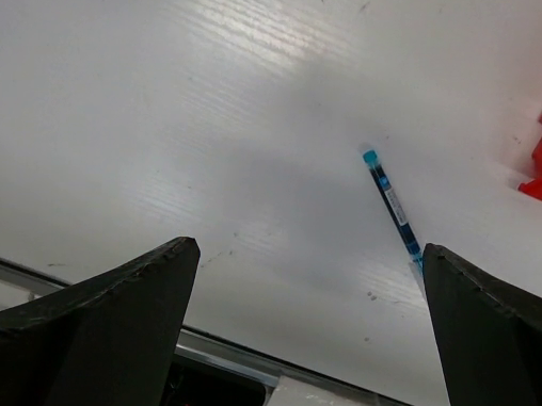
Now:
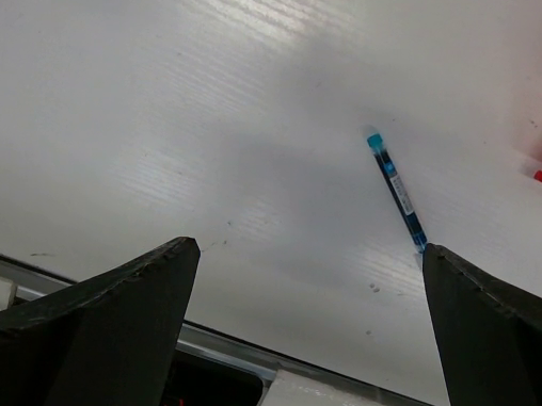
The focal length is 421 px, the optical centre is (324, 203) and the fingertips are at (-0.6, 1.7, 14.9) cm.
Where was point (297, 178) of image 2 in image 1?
[298, 192]
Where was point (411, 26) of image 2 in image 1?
[402, 52]
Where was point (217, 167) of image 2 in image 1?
[224, 182]
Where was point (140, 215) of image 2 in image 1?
[151, 227]
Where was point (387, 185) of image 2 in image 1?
[382, 198]
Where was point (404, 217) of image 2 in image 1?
[398, 228]
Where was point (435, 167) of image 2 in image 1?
[427, 181]
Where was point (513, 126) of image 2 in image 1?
[498, 142]
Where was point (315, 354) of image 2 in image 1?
[315, 361]
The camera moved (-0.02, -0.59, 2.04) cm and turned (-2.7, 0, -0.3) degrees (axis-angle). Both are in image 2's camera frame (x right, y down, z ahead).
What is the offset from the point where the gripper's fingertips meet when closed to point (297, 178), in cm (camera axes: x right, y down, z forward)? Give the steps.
In image 1: (298, 192)
Lens distortion: small
Corrected for the turn = (298, 192) rotated by (2.7, 0, 0.3) degrees = (298, 172)
Parallax in y = 172 - 178 = -6 px, too small to triangulate
Depth by eye ~ 28.6 cm
Right of the camera = (x - centre x) * depth / focal length = (297 - 324) * 28.6 / 421 = -1.8 cm
Down from the camera = (y - centre y) * depth / focal length = (178 - 203) * 28.6 / 421 = -1.7 cm
Offset = (right, down, depth) - fingertips = (-1.8, -1.7, 28.6) - (-0.6, 1.7, 14.9) = (-1.2, -3.4, 13.7) cm
Between the fingers? no
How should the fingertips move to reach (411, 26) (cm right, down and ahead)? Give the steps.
In image 1: (402, 52)
Lens distortion: small
Corrected for the turn = (402, 52) rotated by (2.7, 0, 0.3) degrees = (404, 30)
Parallax in x = 404 - 411 = -7 px, too small to triangulate
Depth by eye ~ 25.6 cm
Right of the camera = (x - centre x) * depth / focal length = (411 - 324) * 25.6 / 421 = 5.3 cm
Down from the camera = (y - centre y) * depth / focal length = (26 - 203) * 25.6 / 421 = -10.8 cm
Offset = (right, down, depth) - fingertips = (5.3, -10.8, 25.6) - (-0.6, 1.7, 14.9) = (5.9, -12.5, 10.7) cm
Between the fingers? no
